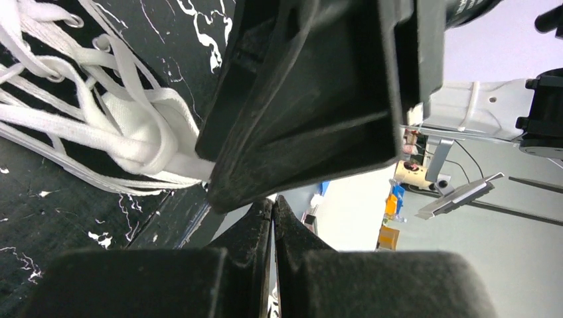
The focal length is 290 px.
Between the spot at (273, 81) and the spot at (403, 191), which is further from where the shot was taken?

Of the pair the spot at (403, 191) and the spot at (273, 81), the one farther out is the spot at (403, 191).

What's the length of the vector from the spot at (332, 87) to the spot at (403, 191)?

The estimated distance from the spot at (403, 191) to the spot at (332, 87) is 121.3 inches.

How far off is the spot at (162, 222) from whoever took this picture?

The spot at (162, 222) sits 12.4 inches from the camera.

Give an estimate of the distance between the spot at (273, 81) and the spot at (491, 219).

A straight line from the spot at (273, 81) to the spot at (491, 219) would be 127.4 inches long.

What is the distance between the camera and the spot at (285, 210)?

The spot at (285, 210) has a depth from the camera of 4.5 inches.

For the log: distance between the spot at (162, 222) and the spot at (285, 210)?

The distance separating the spot at (162, 222) and the spot at (285, 210) is roughly 9.6 inches.

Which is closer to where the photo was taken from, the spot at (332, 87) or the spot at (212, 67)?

The spot at (332, 87) and the spot at (212, 67) differ in depth, and the closer of them is the spot at (332, 87).

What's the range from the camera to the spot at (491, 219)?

From the lens, the spot at (491, 219) is about 102.2 inches away.

